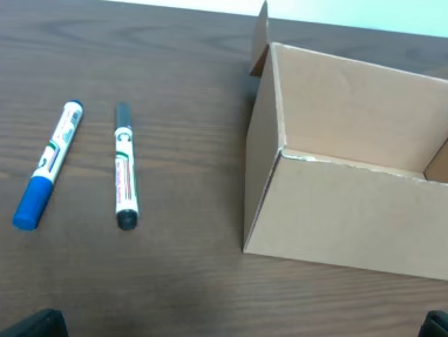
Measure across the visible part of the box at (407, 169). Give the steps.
True size ≈ 16.7 cm
Opposite edges: (394, 272), (421, 74)
Apparent size = √((421 - 394)² + (272 - 74)²) = 200 px
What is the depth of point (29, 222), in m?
0.25
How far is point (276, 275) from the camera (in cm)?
27.1
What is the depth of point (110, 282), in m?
0.24
